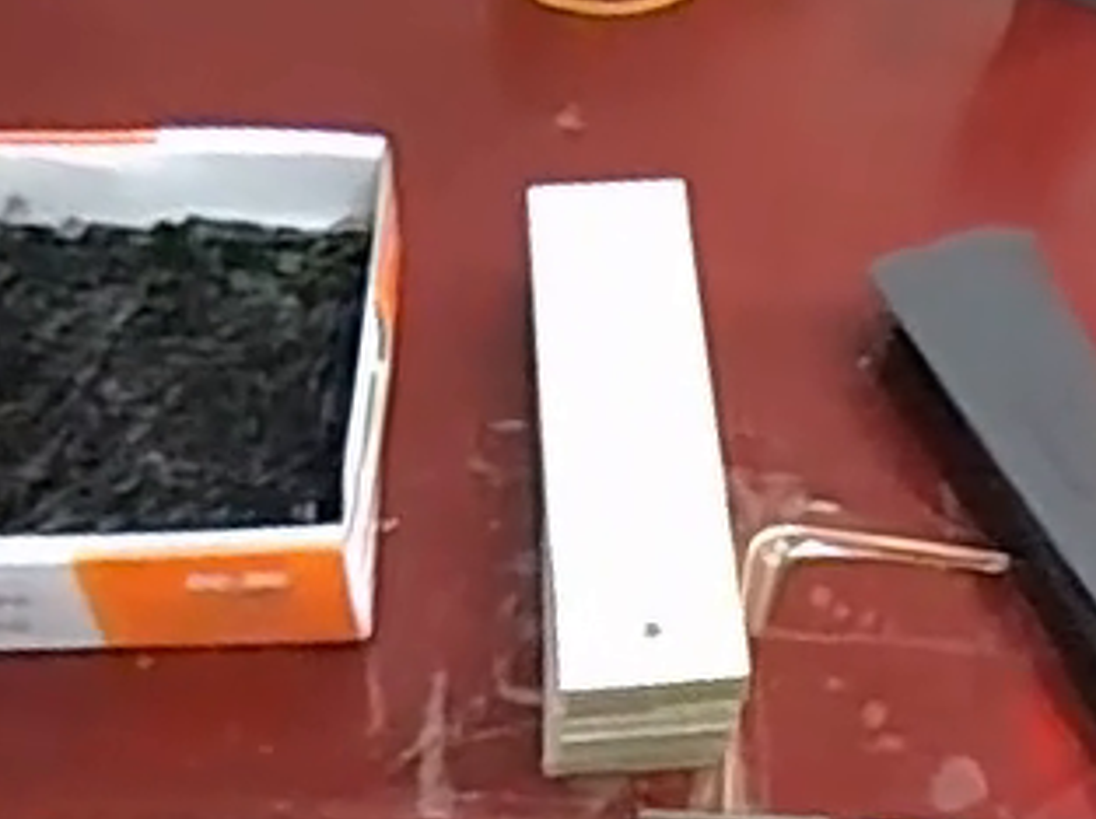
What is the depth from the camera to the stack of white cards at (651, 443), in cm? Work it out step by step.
Edge pixels: (625, 180), (643, 776)
True size across the line of sight ≈ 11.6 cm
Size in the image = sqrt((643 - 625)^2 + (776 - 180)^2) = 596 px
Focal length ≈ 2000 px
Distance = focal length * true size / size in the image = 2000 * 11.6 / 596 = 38.9 cm
